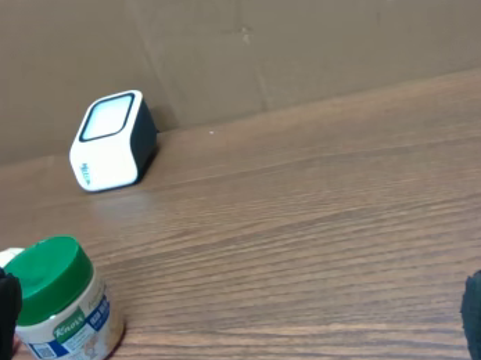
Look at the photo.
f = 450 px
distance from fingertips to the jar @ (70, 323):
26 cm.
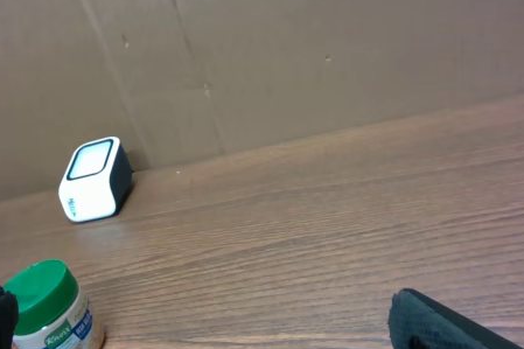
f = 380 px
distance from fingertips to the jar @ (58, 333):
26 cm.
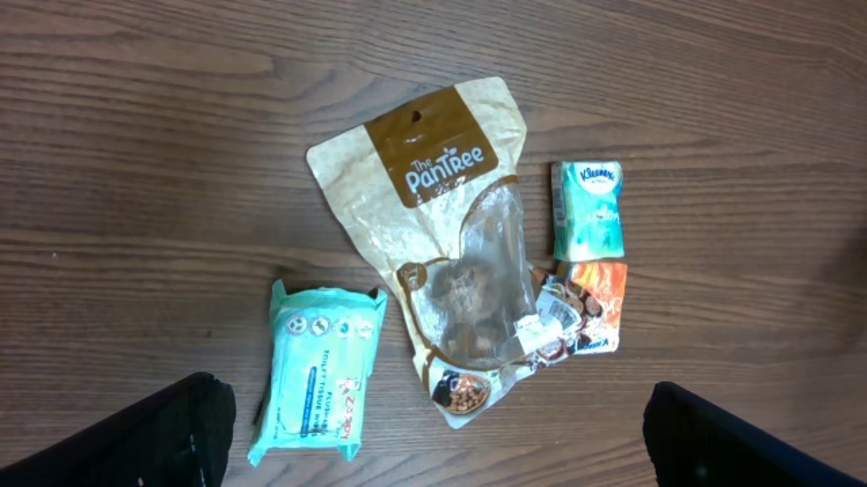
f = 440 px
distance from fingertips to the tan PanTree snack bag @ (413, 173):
21 cm.
